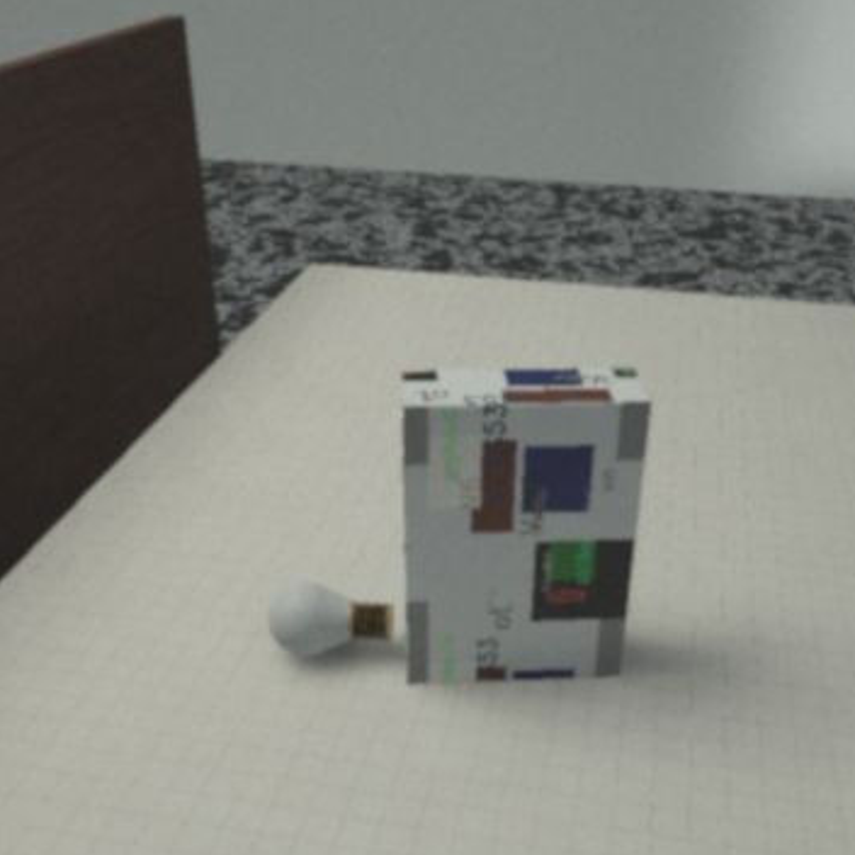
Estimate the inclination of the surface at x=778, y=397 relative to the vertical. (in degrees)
90 degrees
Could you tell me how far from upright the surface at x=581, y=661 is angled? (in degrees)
0 degrees
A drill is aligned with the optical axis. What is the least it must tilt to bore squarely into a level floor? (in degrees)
64 degrees
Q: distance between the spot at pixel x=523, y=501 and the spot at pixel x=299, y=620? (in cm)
17cm
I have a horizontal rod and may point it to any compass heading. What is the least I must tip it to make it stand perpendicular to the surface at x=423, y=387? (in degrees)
90 degrees
